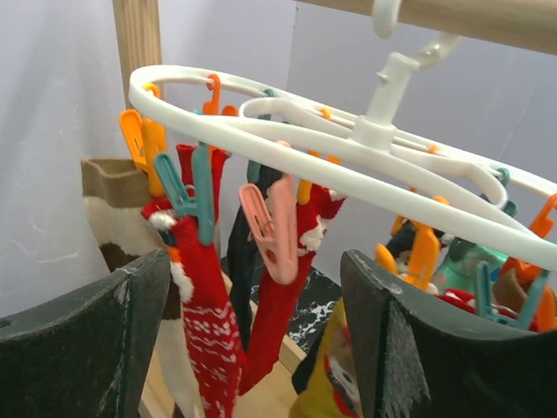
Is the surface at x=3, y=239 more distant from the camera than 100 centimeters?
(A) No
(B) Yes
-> A
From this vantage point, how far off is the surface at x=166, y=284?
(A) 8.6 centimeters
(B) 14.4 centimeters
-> B
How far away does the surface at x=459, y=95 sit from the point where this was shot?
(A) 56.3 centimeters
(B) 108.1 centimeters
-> A
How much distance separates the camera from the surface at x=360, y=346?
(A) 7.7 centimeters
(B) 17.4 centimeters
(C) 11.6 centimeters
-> C
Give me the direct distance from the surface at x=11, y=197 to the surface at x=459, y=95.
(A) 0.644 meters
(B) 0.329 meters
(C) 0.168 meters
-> A
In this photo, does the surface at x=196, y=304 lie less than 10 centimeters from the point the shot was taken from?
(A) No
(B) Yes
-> A
